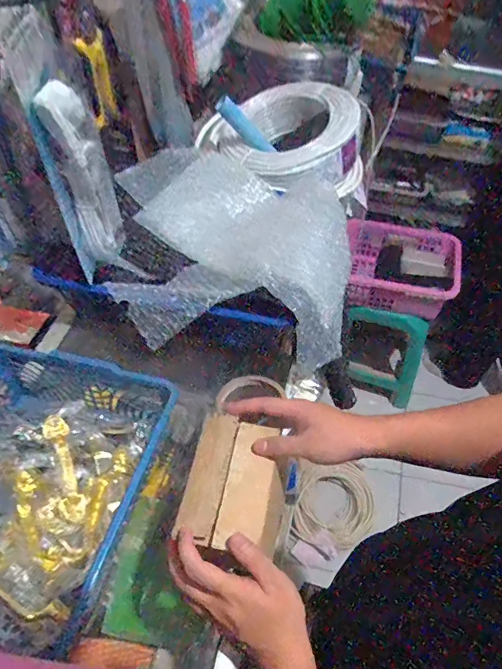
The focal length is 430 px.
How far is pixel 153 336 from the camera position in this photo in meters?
0.562

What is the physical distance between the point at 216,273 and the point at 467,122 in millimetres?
1103

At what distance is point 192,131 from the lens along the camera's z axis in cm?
87.9

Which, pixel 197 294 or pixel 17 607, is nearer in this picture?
pixel 17 607

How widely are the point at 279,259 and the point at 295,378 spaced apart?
0.498 feet

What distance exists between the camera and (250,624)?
0.322 m

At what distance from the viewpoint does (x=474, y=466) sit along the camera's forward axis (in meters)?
0.360

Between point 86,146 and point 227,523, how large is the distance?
1.309 feet

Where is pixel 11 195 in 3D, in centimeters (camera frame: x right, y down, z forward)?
(-24.4, -13.7, 50.8)

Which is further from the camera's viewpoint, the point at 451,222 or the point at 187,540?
the point at 451,222

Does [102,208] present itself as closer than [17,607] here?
No

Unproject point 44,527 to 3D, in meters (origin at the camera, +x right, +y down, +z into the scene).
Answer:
(-0.202, 0.193, 0.422)

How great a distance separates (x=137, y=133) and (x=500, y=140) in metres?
1.077

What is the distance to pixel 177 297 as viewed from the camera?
546mm

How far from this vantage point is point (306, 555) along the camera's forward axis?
1.281m

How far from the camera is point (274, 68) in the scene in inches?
34.86

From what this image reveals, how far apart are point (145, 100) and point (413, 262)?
98.2cm

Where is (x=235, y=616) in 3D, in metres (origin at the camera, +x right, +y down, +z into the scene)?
(-0.014, 0.235, 0.325)

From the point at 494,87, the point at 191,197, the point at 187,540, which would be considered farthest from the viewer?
the point at 494,87

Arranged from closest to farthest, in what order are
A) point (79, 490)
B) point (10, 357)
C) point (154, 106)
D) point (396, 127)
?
point (79, 490) < point (10, 357) < point (154, 106) < point (396, 127)

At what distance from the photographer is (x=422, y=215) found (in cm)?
157.1

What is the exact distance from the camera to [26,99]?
17.05 inches

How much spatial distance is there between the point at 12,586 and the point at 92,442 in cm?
15.9
